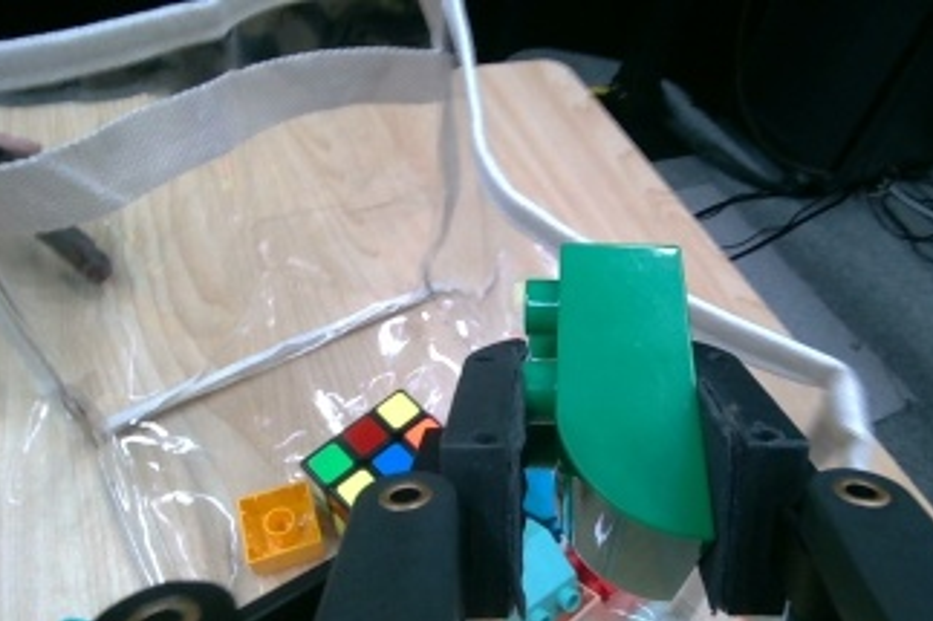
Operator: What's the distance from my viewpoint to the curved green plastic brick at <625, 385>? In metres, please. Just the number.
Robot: 0.083
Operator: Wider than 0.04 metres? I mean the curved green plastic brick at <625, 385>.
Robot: No.
